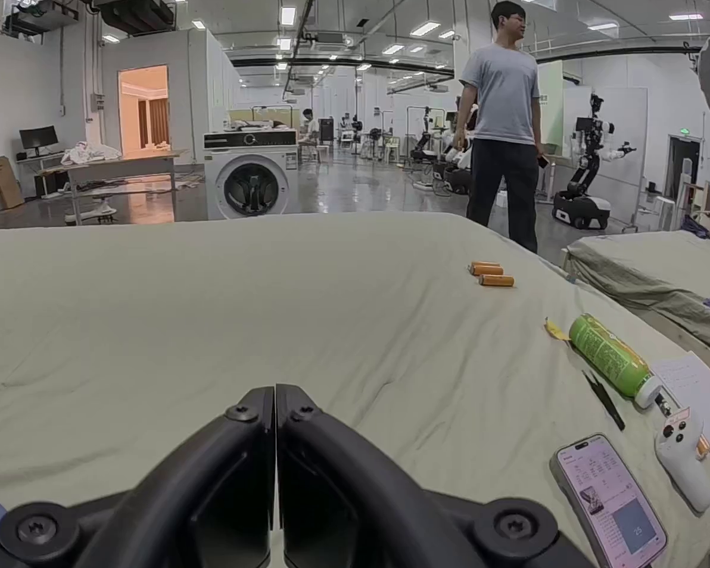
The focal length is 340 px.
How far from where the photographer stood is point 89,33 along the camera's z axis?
12.403 ft

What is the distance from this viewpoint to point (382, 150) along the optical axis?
7.395 meters

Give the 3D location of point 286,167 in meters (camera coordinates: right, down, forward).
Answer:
(-0.410, -0.726, 1.982)

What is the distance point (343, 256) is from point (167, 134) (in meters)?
7.158

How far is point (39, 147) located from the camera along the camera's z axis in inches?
143.53

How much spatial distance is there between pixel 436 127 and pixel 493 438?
8.215m

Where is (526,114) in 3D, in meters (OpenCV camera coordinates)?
(1.132, -1.000, 1.804)

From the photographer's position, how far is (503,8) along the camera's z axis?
5.227ft

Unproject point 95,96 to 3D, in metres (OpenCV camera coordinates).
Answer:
(-5.003, -3.687, 4.561)

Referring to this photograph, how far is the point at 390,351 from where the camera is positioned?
1.498 feet

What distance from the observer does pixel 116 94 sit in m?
4.942

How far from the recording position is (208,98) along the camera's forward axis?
220.41 inches

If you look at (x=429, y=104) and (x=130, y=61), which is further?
(x=429, y=104)

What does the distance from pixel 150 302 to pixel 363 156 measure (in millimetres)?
7441

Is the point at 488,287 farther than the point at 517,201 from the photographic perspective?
No

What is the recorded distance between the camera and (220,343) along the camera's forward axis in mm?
439

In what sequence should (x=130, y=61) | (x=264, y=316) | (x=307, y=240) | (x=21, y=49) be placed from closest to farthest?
(x=264, y=316)
(x=307, y=240)
(x=21, y=49)
(x=130, y=61)

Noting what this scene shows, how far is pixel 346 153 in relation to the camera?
724.3 cm

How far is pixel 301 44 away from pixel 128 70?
410.3 centimetres

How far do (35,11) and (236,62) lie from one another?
4806 millimetres

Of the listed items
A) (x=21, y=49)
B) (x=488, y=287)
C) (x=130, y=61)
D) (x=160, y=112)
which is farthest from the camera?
(x=160, y=112)

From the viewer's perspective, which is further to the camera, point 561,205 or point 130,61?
point 130,61

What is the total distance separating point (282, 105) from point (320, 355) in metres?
8.022
